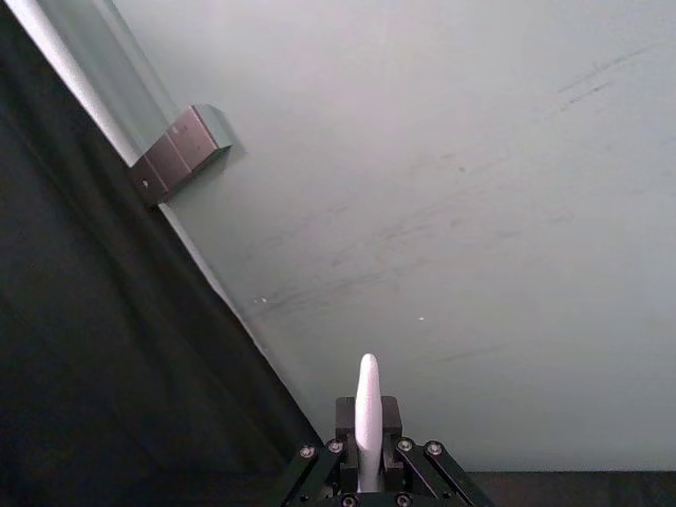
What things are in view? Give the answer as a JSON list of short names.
["grey surface", "black cloth", "brownish-purple block", "gripper"]

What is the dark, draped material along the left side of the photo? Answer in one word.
Cloth

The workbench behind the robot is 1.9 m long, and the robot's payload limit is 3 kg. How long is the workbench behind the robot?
1.9 m long

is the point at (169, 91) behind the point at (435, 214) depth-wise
yes

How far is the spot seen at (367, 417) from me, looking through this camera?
0.143 m

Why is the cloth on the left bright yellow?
The cloth on the left is black, not yellow.

